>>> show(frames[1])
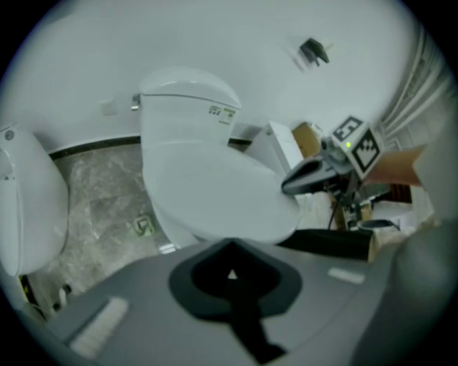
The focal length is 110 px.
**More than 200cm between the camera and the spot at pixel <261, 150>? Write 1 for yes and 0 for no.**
0

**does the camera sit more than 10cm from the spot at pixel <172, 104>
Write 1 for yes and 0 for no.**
1

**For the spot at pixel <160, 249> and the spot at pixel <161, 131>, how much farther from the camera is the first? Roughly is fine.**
23cm

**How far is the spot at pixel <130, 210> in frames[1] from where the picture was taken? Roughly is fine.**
56cm

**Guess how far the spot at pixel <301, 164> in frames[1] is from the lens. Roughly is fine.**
21cm

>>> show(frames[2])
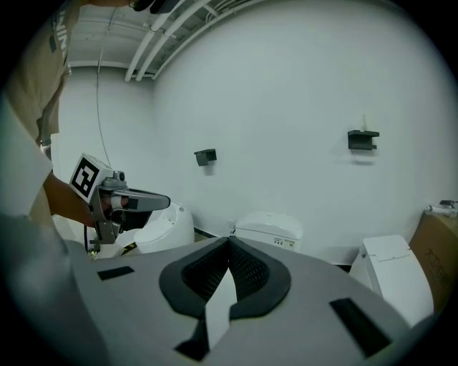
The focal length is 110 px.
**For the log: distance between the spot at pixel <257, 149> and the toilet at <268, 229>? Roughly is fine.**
53cm

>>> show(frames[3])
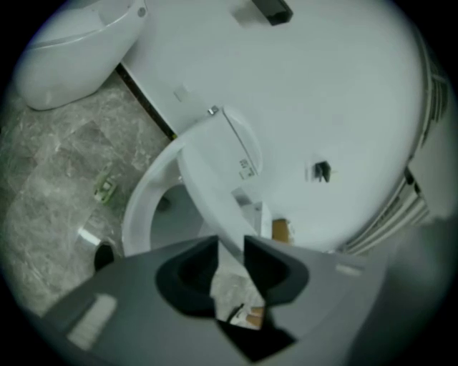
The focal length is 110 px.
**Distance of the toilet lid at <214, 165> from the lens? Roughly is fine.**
51cm

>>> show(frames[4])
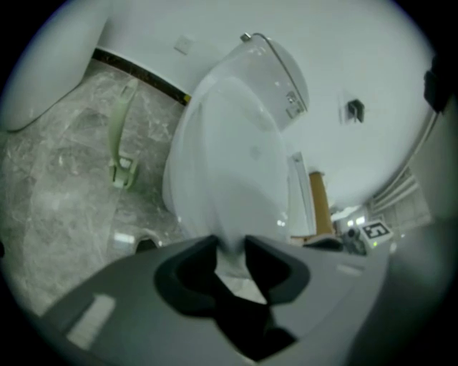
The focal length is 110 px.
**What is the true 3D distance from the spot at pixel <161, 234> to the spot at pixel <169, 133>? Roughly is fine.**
53cm

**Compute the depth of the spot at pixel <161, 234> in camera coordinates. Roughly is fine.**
40cm

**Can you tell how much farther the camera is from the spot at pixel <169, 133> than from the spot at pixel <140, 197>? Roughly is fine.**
17cm

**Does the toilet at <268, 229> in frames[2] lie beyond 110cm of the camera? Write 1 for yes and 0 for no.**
0

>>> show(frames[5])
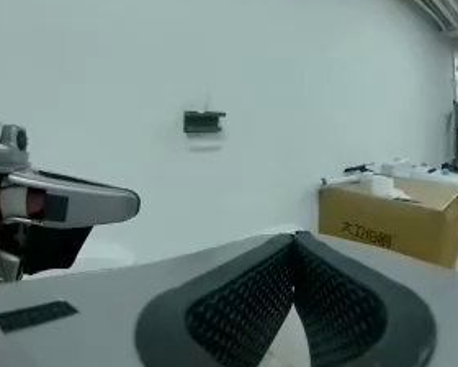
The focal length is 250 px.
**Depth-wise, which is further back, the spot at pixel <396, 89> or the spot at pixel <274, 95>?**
the spot at pixel <396, 89>

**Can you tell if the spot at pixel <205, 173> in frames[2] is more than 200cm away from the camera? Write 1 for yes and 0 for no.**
0

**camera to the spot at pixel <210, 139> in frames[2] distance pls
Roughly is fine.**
93cm

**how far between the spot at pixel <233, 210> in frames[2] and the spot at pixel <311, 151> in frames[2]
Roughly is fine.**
78cm

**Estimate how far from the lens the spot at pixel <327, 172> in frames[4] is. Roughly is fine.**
121cm

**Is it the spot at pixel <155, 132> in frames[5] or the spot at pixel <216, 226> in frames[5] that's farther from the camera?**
the spot at pixel <216, 226> in frames[5]

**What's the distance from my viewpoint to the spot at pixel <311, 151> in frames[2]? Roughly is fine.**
54cm

